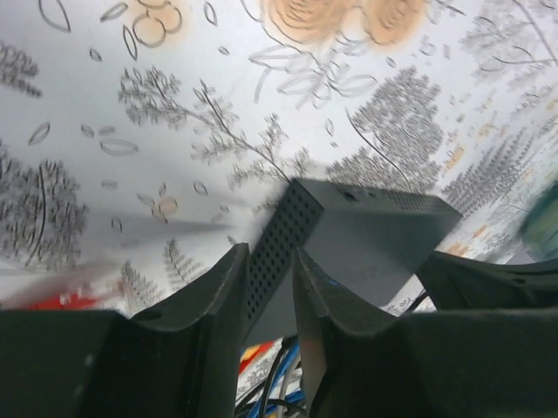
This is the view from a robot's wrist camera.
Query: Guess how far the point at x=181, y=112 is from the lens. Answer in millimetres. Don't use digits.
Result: One hundred ten millimetres.
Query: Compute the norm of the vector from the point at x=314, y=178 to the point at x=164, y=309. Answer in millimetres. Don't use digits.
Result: One hundred seven millimetres.
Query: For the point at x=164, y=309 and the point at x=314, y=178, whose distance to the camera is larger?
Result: The point at x=314, y=178.
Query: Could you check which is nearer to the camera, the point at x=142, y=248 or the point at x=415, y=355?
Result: The point at x=415, y=355.
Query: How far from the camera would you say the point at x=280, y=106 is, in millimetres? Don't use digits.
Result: One hundred twenty-nine millimetres.
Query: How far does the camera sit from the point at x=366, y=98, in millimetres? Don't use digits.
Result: One hundred fifty-one millimetres.
